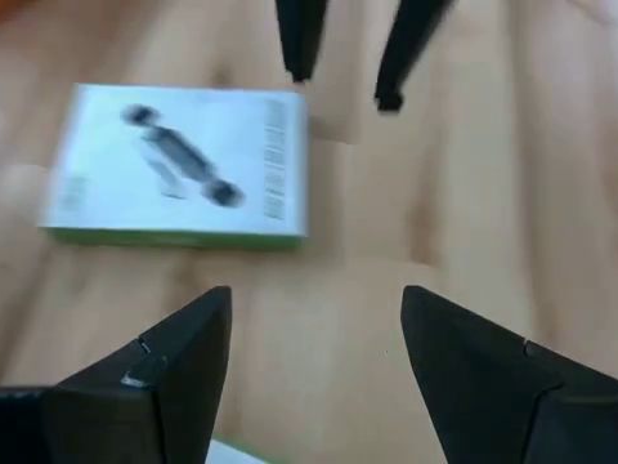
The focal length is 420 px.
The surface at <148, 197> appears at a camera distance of 19.3 cm.
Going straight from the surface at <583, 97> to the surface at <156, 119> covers 25.0 cm.
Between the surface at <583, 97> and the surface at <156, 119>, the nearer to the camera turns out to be the surface at <156, 119>.
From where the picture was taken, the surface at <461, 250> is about 20.8 cm away.
